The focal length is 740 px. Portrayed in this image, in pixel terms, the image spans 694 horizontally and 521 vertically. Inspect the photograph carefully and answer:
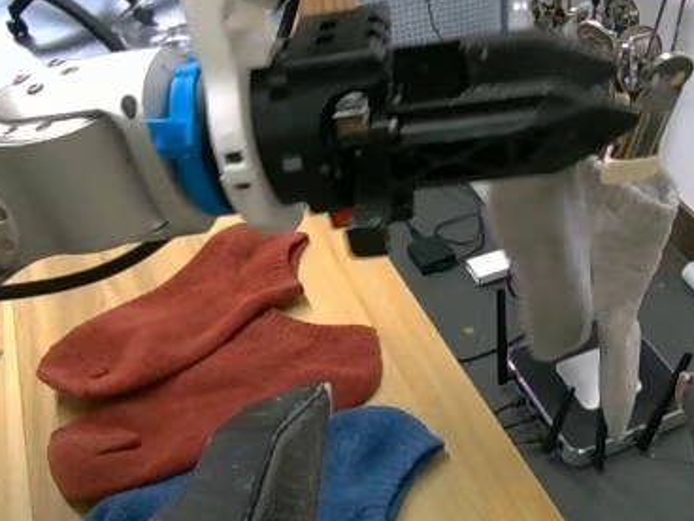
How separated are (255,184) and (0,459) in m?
0.30

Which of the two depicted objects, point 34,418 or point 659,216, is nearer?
point 659,216

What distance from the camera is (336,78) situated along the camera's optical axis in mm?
224

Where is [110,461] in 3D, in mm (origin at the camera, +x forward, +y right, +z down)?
(393, -122, 105)

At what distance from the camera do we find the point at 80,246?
26.1 cm

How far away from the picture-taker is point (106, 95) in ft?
0.79

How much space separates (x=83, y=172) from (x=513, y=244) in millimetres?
147

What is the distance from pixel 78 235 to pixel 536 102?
155 mm

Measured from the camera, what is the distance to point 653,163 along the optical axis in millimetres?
271

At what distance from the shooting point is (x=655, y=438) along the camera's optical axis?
1043 mm

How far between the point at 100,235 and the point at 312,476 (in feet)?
0.62

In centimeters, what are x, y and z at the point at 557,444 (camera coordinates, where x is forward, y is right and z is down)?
(104.5, 30.9, 27.1)

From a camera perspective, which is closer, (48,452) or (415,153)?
(415,153)

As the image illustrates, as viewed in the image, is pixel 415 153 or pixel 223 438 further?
pixel 415 153

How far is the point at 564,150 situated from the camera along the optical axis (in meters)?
0.22

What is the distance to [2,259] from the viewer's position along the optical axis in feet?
0.85

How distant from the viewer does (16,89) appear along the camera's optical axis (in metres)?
0.25

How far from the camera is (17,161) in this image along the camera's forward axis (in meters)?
0.24

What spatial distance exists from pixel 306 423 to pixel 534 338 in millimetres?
242

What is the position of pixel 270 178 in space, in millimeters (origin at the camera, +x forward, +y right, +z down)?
(240, -23, -26)

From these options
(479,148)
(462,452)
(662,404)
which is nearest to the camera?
(479,148)

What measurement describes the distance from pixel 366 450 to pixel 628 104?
0.23 metres

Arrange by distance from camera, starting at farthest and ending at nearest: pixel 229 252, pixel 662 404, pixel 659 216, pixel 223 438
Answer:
pixel 662 404 > pixel 229 252 > pixel 659 216 > pixel 223 438
